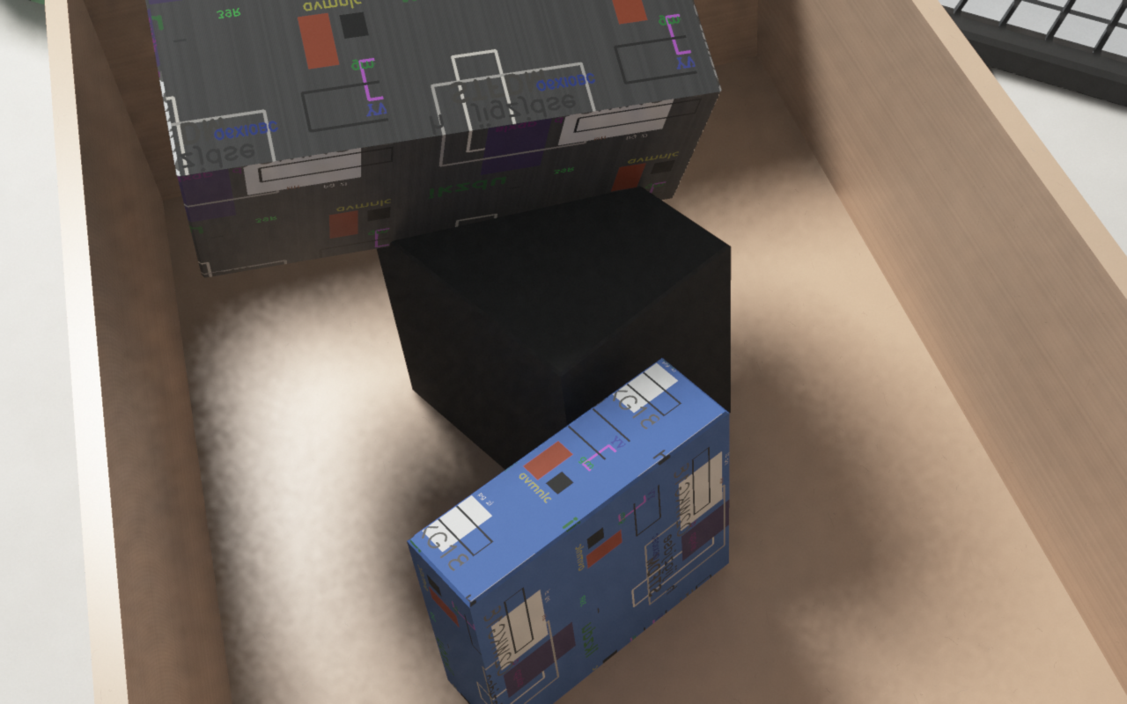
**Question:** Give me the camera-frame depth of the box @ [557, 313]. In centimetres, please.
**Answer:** approximately 42.5 centimeters

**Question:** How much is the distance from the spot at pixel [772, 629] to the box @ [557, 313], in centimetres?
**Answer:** approximately 11.5 centimeters

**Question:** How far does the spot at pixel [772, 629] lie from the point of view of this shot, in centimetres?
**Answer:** approximately 44.5 centimeters

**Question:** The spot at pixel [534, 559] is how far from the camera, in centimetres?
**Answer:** approximately 37.8 centimeters

